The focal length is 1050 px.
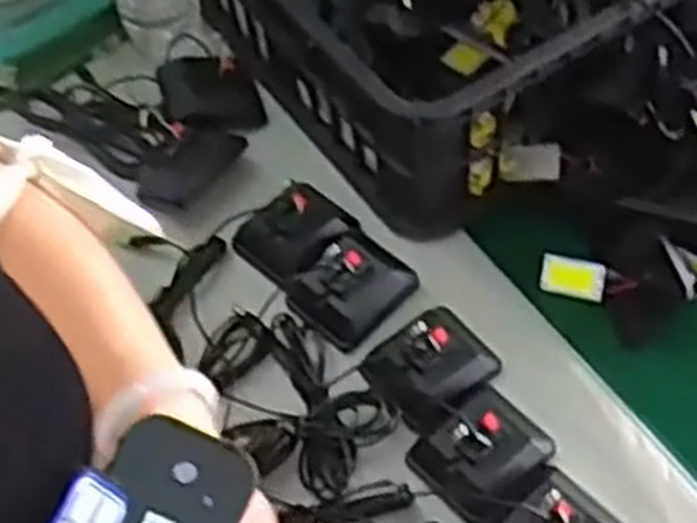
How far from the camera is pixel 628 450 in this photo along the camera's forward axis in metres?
0.680

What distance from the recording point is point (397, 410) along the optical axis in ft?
2.265

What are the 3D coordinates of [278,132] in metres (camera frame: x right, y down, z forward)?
(-0.057, -0.104, 0.861)

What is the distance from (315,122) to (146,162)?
5.43 inches

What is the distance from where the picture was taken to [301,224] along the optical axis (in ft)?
2.571

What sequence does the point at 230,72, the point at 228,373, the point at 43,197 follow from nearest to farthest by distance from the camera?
the point at 43,197
the point at 228,373
the point at 230,72

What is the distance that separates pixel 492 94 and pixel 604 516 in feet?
0.939

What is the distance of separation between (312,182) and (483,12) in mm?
184

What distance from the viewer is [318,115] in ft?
2.777

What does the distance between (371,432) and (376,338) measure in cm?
7.9

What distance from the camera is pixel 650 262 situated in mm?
749

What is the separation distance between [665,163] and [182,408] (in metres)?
0.420

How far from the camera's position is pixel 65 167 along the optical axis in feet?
2.186

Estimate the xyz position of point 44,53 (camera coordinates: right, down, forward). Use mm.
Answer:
(-265, -181, 937)

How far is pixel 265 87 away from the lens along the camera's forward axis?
0.893 m

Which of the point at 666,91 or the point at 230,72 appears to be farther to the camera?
the point at 230,72

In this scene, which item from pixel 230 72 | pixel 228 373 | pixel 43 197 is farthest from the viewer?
pixel 230 72

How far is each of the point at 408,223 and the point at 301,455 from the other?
0.674 ft

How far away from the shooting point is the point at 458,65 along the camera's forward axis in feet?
2.517

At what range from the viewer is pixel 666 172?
77.7 centimetres

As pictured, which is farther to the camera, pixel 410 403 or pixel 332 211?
pixel 332 211

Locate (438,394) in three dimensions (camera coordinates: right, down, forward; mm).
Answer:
(60, 89, 690)

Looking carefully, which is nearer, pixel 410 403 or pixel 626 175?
pixel 410 403
